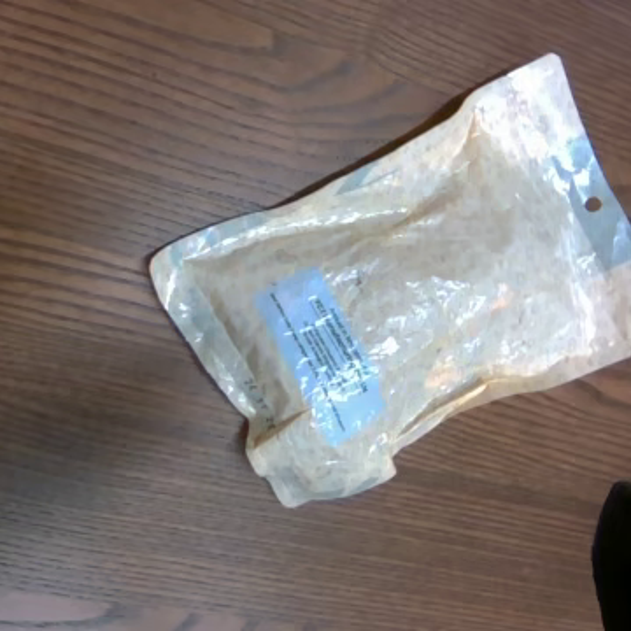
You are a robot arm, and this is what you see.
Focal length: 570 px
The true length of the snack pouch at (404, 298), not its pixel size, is 221 millimetres.
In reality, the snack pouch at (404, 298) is 131 millimetres wide.
